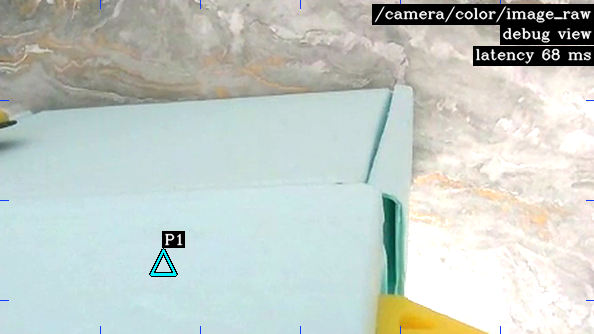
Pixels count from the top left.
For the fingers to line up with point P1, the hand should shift 1.3 in to the left.
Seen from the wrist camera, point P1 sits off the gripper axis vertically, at 0.7 in up.
